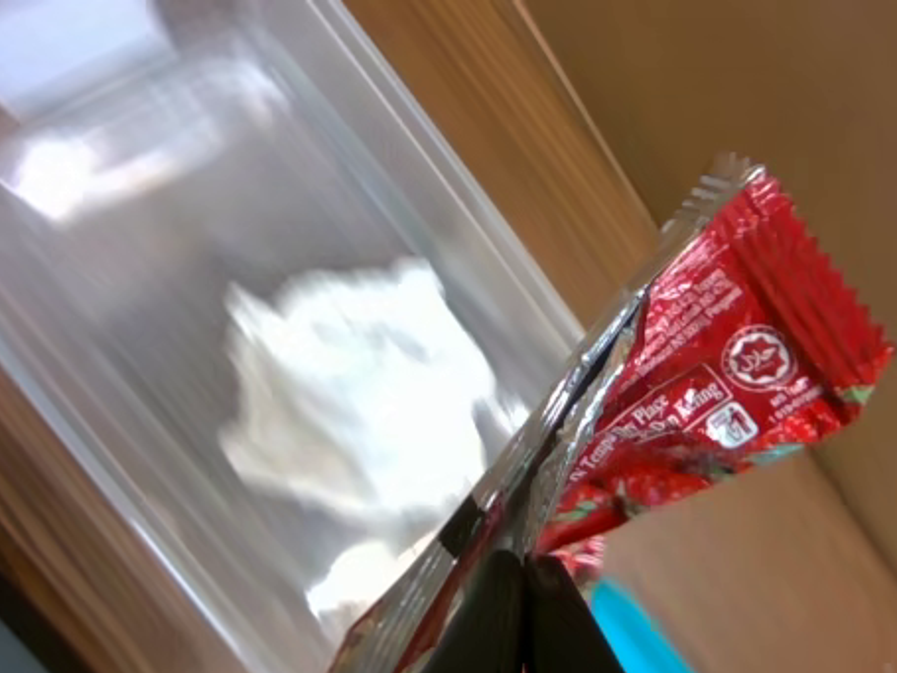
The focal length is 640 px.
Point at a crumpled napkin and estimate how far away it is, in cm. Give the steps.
Location: (357, 403)
Edge pixels: (241, 388), (491, 388)
Apparent size = 491 - 241 = 250 px
Real size ≈ 13.7 cm
Depth = focal length * real size / apparent size = 640 * 13.7 / 250 = 35.1 cm
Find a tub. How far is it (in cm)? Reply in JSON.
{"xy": [113, 237], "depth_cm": 33.5}
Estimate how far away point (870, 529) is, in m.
0.42
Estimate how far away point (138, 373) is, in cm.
32.9
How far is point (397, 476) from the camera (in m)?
0.36
